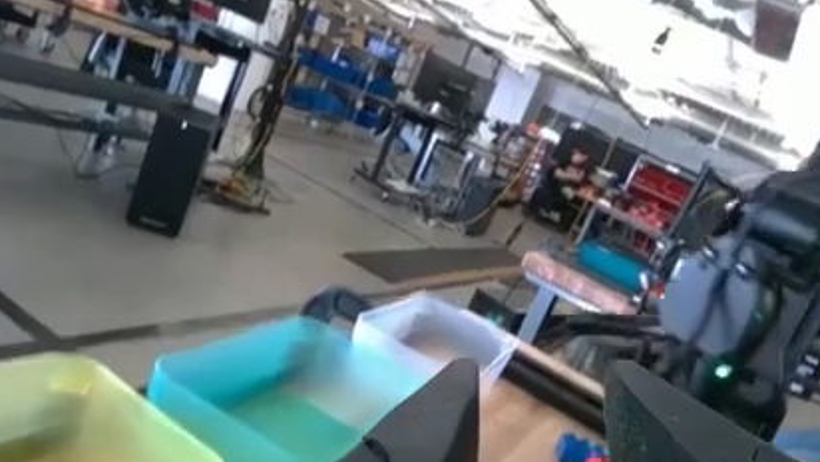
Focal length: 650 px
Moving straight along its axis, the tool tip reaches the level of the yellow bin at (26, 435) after 20 cm.
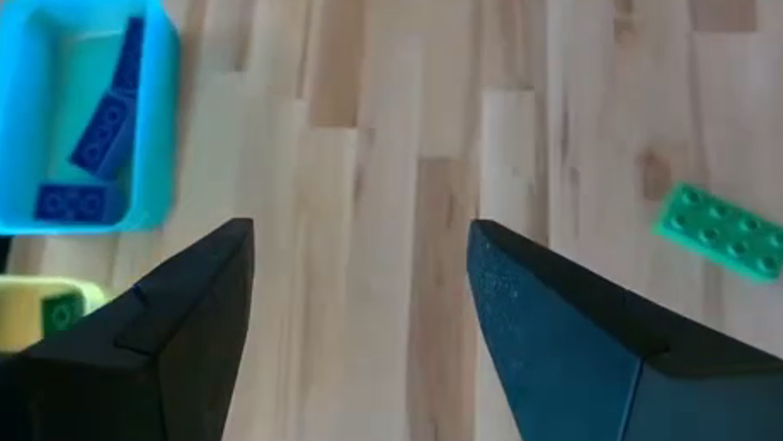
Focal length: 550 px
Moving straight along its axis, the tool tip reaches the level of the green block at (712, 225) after 19 cm.
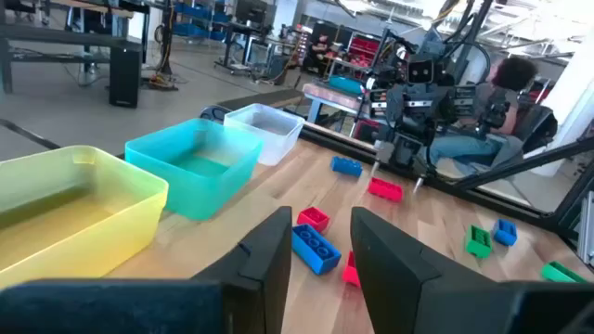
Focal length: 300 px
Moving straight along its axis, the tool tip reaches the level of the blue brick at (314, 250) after 19 cm.
